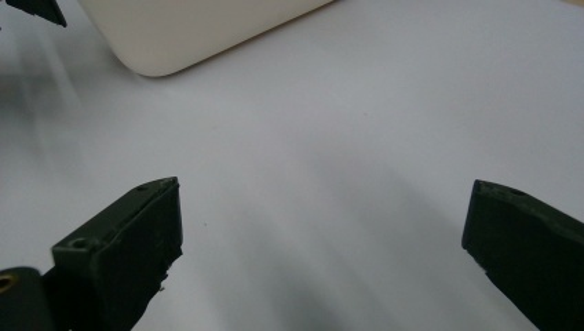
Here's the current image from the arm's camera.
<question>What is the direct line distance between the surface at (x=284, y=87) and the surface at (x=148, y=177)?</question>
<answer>roughly 11.5 centimetres</answer>
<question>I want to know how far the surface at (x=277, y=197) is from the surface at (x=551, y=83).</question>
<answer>roughly 20.8 centimetres</answer>
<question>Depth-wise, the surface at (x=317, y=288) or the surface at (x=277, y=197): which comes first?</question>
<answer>the surface at (x=317, y=288)</answer>
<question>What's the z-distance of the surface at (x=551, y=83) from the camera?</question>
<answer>roughly 20.8 centimetres</answer>
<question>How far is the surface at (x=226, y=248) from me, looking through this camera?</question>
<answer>roughly 15.6 centimetres</answer>
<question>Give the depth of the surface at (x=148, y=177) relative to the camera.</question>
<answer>roughly 18.8 centimetres</answer>
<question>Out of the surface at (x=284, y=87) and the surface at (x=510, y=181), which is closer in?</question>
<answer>the surface at (x=510, y=181)</answer>
